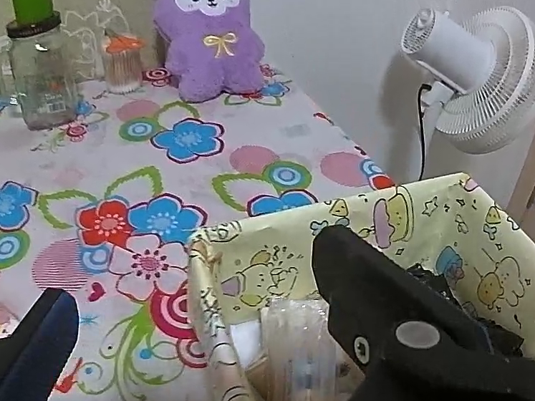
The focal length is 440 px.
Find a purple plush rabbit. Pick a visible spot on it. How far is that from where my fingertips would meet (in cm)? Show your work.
Where the fingertips would meet: at (240, 286), depth ≈ 13.1 cm
Purple plush rabbit: at (202, 15), depth ≈ 55.2 cm
Forward = object depth − fingertip depth = 55.2 − 13.1 = 42.1 cm
Right of the fingertips ≈ -5.0 cm
Down from the fingertips ≈ -23.9 cm
Distance = √(forward² + right² + down²) = √(42.1² + (-5.0)² + (-23.9)²) = 48.7 cm
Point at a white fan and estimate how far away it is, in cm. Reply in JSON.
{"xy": [488, 66], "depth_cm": 65.8}
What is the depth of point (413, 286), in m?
0.08
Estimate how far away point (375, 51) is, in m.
0.81
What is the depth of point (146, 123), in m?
0.53
